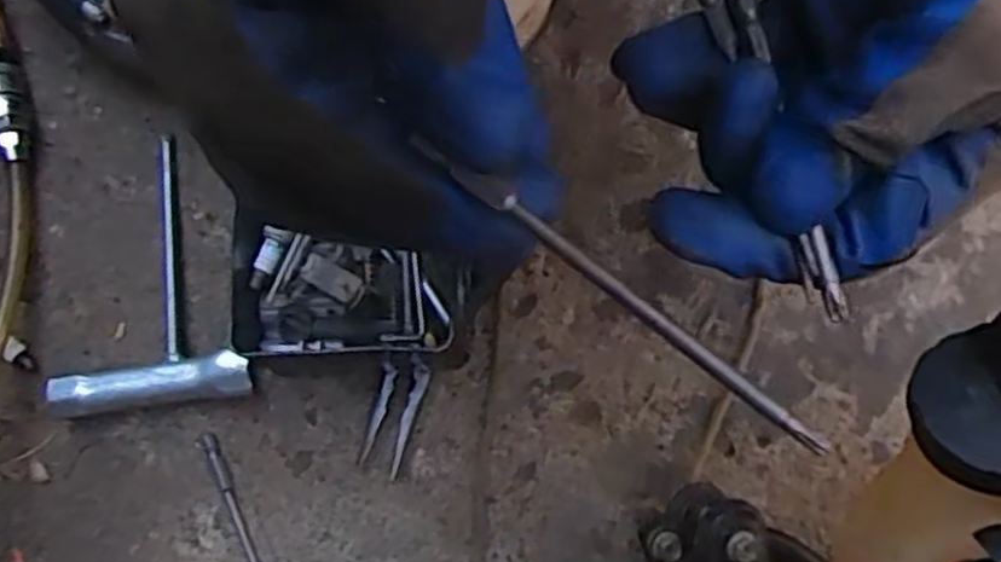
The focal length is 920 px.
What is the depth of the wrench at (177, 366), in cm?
43.4
